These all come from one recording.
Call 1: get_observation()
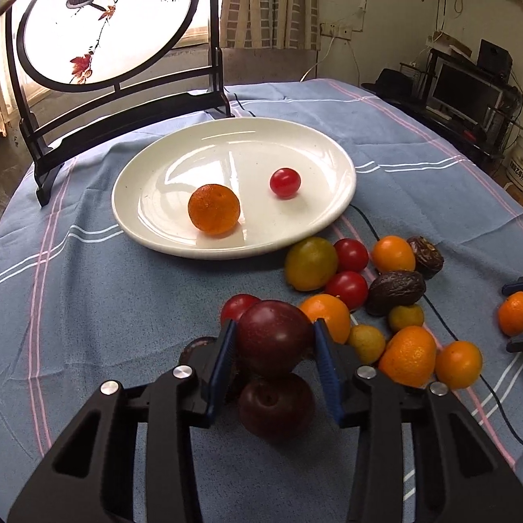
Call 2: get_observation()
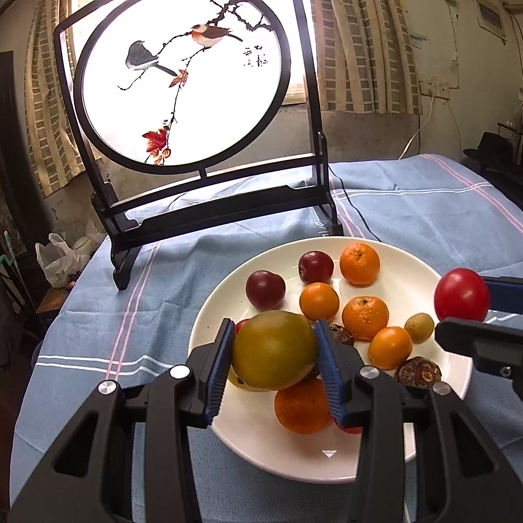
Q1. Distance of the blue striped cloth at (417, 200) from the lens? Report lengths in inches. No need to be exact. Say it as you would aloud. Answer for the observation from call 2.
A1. sixteen inches

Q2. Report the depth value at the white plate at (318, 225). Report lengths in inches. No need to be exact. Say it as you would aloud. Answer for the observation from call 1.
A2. seven inches

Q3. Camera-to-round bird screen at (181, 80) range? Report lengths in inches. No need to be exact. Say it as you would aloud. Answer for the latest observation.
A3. nine inches

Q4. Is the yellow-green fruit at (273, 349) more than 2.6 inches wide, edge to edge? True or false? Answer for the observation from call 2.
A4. false

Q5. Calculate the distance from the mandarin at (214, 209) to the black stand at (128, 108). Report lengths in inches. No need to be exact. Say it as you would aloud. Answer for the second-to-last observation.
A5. twelve inches

